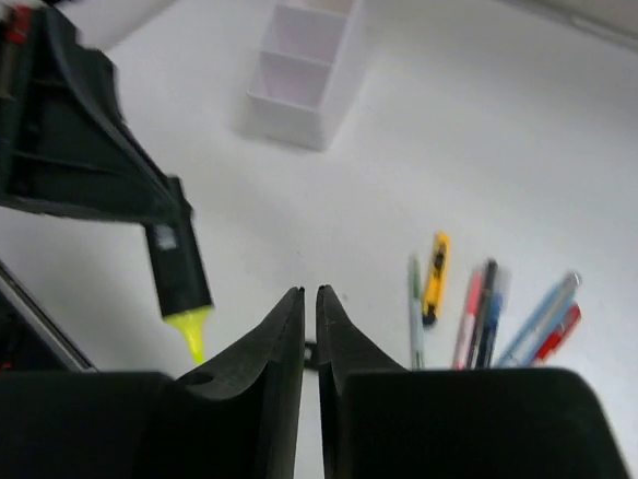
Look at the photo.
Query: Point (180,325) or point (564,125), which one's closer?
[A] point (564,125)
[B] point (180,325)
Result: B
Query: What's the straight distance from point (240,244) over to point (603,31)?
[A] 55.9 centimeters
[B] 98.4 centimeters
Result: A
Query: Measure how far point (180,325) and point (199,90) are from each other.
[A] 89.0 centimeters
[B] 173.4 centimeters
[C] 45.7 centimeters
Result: C
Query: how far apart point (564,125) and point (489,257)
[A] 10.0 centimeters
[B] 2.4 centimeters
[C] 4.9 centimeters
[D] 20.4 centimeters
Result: D
